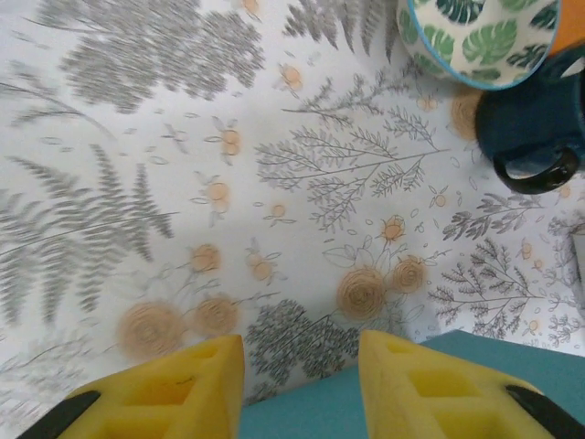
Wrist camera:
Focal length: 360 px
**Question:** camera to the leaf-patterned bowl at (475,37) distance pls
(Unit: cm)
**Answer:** 27.3

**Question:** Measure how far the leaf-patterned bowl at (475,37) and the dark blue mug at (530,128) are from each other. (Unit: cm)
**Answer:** 8.7

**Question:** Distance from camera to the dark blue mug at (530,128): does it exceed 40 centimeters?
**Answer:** no

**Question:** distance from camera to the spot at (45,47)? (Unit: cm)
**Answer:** 20.5

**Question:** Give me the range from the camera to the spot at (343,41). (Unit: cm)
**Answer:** 25.6

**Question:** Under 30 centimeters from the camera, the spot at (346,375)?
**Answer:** yes

